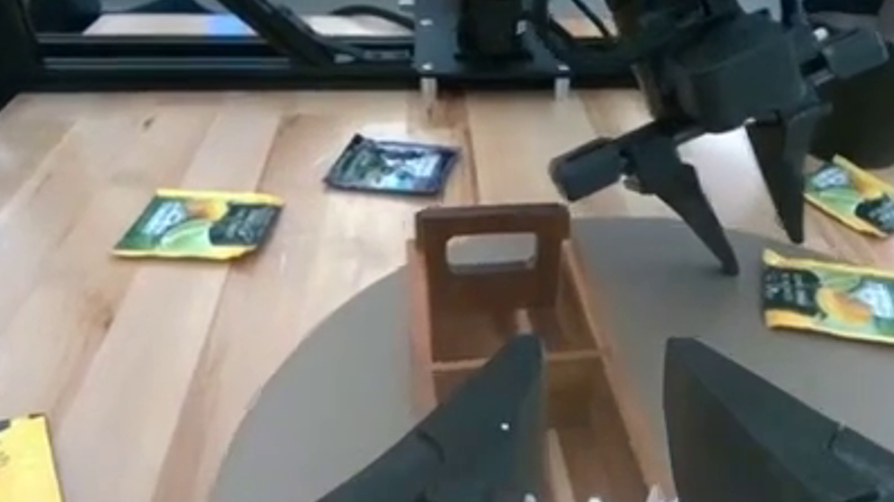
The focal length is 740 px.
which way to nudge the arm for the wooden tray at pixel (x=483, y=305), left or right
Use a full sentence.
To center on the wooden tray at pixel (x=483, y=305), the arm must translate left.
What side-to-side motion aligns the claw with the yellow tea sachet at pixel (x=832, y=298)? Use a full sentence.
Seen from the wrist camera, the yellow tea sachet at pixel (x=832, y=298) is offset from the fingertips by 5.6in to the right.
Along the gripper's pointing direction, would the yellow tea sachet at pixel (x=832, y=298) lie beyond a 6in advance? Answer yes or no.
Yes.
